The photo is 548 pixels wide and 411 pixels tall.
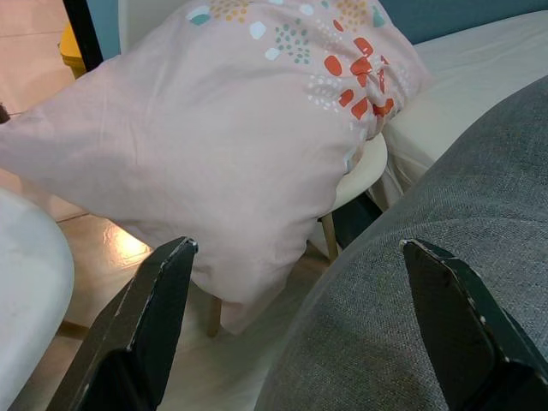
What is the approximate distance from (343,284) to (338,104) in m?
0.34

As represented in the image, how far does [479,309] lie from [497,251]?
0.257 feet

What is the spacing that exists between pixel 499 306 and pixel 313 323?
103 mm

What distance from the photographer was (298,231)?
40.0 cm

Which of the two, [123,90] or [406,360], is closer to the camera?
[406,360]

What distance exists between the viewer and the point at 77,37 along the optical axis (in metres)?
0.60

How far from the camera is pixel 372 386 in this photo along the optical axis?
0.407 ft

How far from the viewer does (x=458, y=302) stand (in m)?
0.08

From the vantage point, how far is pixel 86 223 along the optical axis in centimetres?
93.4

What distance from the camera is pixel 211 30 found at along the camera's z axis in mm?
416

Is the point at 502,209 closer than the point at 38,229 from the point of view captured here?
Yes

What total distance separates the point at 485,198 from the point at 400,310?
0.08 metres

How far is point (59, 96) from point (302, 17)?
0.31 metres

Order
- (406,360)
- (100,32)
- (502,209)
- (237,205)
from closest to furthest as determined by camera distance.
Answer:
(406,360) < (502,209) < (237,205) < (100,32)

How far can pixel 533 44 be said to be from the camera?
0.91 m

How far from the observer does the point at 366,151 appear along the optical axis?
0.59 meters

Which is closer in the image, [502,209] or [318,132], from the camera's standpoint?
[502,209]

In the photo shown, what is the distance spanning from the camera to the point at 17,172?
39.6 cm

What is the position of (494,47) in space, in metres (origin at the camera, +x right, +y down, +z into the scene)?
(0.550, -0.392, 0.887)

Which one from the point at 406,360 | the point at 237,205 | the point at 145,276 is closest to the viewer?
the point at 145,276

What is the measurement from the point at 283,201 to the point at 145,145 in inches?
6.22

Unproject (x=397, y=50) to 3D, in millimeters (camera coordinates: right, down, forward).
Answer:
(193, -243, 562)

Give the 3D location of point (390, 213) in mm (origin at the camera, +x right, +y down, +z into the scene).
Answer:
(72, 7, 222)
